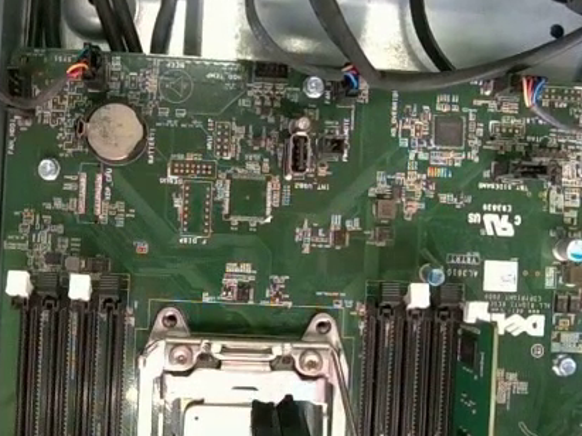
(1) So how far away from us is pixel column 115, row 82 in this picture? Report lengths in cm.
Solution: Roughly 20.2 cm.
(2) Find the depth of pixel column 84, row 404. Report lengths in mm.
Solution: Roughly 195 mm.
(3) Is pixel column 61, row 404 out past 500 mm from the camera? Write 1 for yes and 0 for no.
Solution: 0
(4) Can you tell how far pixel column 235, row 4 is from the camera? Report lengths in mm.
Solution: Roughly 223 mm.
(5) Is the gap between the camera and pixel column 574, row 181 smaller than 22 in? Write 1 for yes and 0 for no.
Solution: 1
